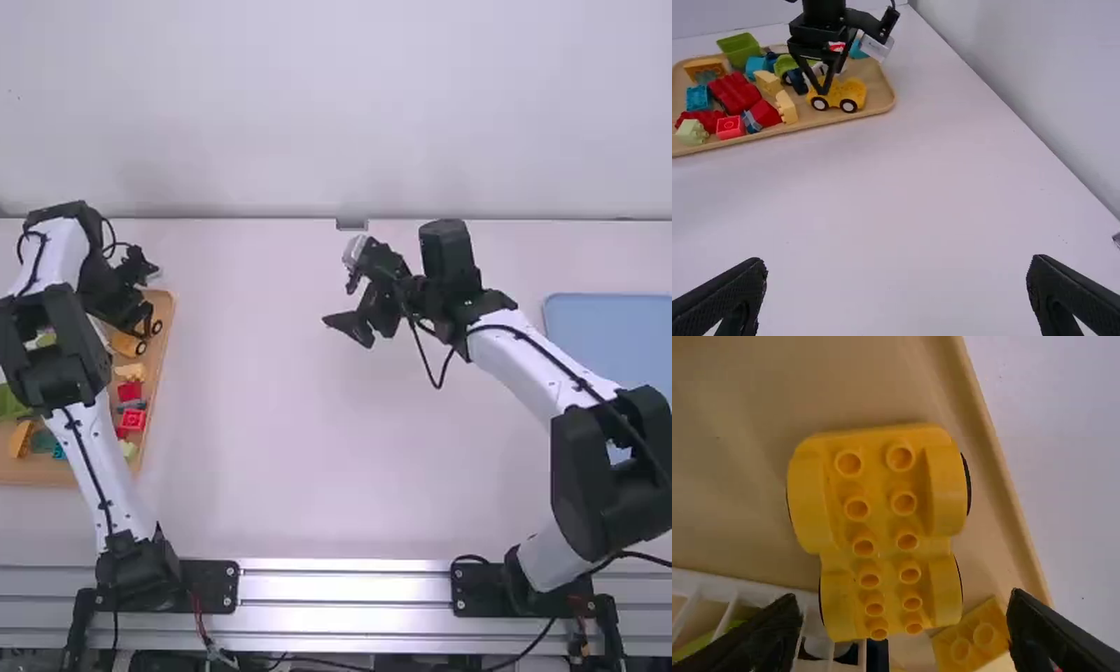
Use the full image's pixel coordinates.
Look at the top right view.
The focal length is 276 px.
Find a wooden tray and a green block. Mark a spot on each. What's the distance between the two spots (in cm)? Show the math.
Wooden tray: pixel (834, 117), depth ≈ 44.0 cm
Green block: pixel (739, 50), depth ≈ 52.8 cm
Gap across the image ≈ 25.4 cm
Depth gap = 52.8 - 44.0 = 8.8 cm
Distance = sqrt(gap across the image^2 + depth gap^2) = sqrt(25.4^2 + 8.8^2) = 26.9 cm
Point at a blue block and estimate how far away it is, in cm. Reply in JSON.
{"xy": [699, 97], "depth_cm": 44.3}
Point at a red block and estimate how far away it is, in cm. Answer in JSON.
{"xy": [733, 92], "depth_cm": 44.9}
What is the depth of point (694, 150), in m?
0.395
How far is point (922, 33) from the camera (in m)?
0.648
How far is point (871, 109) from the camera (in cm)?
46.7
